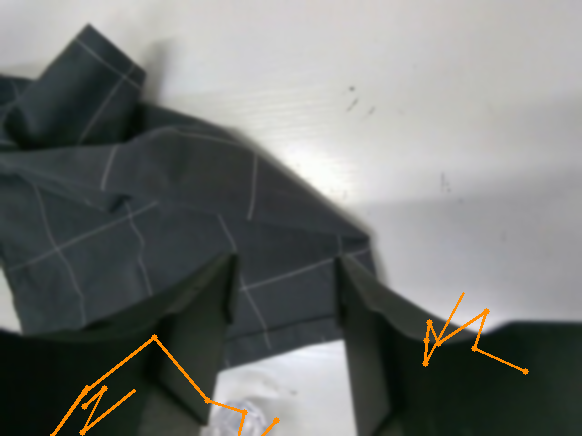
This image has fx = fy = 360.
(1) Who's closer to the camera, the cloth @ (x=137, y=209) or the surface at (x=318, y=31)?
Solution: surface at (x=318, y=31)
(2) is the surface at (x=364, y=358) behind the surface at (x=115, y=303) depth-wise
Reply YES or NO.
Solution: NO.
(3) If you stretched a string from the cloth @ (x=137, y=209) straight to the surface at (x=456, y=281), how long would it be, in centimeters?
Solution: 27.0
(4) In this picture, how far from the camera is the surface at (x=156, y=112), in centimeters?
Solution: 29.8
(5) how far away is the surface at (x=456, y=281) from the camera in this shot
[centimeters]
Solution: 25.4
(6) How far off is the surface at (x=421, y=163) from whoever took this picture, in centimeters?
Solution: 25.0
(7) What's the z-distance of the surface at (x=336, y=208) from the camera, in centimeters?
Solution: 27.1
